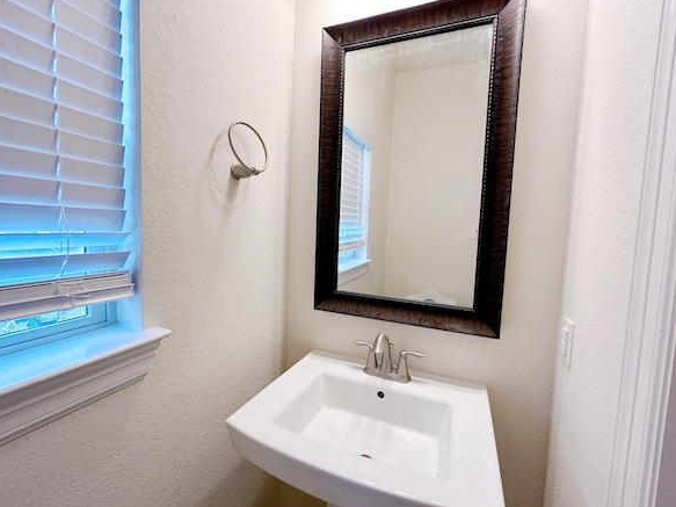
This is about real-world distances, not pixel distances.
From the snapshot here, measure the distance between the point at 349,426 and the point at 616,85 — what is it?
1145mm

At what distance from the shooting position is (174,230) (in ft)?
2.54

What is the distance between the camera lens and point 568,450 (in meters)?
0.78

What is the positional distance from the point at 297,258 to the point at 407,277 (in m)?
0.45

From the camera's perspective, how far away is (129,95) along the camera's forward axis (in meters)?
0.67

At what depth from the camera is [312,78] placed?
1.16 m

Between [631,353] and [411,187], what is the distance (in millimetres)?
724

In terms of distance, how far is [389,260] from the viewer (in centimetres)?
110

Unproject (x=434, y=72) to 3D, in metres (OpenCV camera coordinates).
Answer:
(0.32, -0.60, 0.99)

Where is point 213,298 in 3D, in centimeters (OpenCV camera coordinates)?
(-38, 14, 92)

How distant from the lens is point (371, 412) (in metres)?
1.04

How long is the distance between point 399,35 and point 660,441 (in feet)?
3.88

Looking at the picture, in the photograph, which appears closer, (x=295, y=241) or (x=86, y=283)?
(x=86, y=283)

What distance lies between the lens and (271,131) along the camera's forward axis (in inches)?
43.5

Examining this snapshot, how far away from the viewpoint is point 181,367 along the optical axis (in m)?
0.83

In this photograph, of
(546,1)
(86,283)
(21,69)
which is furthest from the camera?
(546,1)

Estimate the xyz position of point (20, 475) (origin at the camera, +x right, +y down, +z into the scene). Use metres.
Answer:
(-0.55, 0.38, 0.54)

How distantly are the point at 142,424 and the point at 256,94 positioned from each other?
101cm

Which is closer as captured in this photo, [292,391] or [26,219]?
[26,219]

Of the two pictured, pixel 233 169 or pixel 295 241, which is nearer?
pixel 233 169

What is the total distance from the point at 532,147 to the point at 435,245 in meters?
0.41

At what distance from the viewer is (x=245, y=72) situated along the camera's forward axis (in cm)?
96

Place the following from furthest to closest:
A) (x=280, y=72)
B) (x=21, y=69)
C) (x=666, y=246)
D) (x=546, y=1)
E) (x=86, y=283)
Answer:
1. (x=280, y=72)
2. (x=546, y=1)
3. (x=86, y=283)
4. (x=21, y=69)
5. (x=666, y=246)
